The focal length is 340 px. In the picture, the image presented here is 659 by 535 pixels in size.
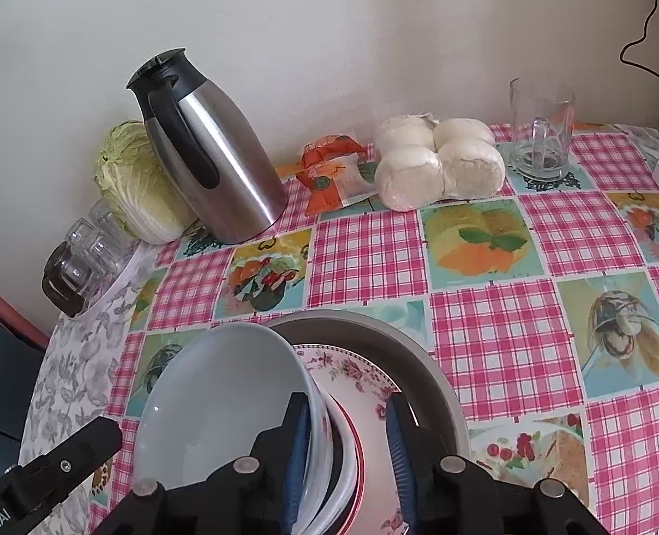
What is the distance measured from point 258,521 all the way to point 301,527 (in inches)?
2.12

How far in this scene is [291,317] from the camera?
0.893ft

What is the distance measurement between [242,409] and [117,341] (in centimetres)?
39.5

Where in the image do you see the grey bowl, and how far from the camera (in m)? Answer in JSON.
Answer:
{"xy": [220, 406], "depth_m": 0.162}

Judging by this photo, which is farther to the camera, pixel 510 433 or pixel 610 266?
pixel 610 266

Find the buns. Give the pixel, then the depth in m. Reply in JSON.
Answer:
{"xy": [432, 160], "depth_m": 0.331}

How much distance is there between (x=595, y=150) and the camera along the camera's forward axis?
0.356m

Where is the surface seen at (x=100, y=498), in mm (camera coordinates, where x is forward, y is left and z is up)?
(270, 299, -273)

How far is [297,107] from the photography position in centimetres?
51.0

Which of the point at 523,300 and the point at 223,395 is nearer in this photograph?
the point at 223,395

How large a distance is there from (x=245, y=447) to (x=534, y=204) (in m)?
0.373

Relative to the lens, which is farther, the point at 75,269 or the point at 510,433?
the point at 75,269

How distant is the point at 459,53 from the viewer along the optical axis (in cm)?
41.3

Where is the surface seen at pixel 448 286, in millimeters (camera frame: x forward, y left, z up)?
(305, -113, -16)

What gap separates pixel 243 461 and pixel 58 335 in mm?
728

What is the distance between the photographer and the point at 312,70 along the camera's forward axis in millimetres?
459

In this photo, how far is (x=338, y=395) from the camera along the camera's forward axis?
0.781ft

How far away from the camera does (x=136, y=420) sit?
32.7 centimetres

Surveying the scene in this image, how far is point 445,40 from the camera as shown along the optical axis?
1.310 ft
